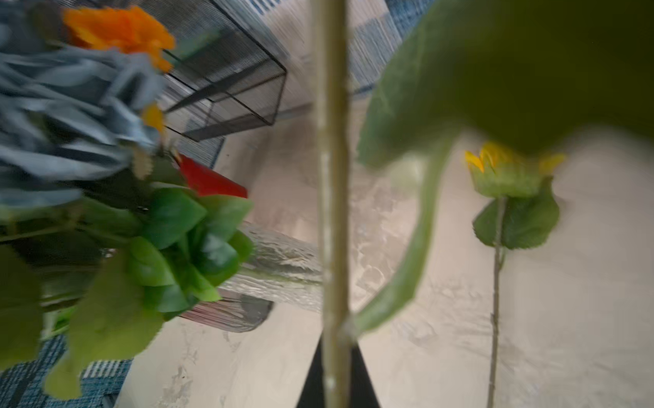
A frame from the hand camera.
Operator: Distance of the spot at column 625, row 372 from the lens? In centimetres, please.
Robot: The spot at column 625, row 372 sits about 19.5 centimetres away.
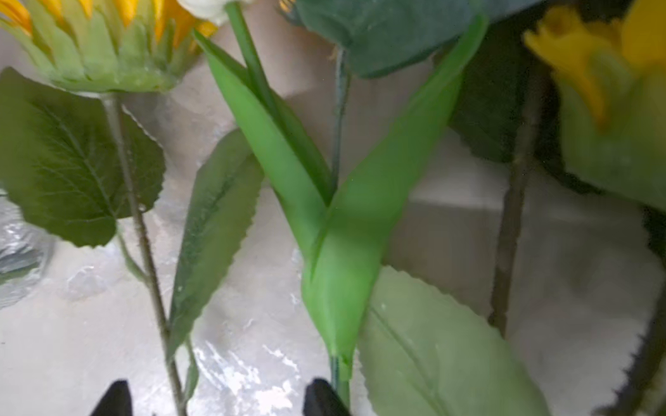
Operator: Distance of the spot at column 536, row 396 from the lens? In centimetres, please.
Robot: The spot at column 536, row 396 sits about 12.3 centimetres away.
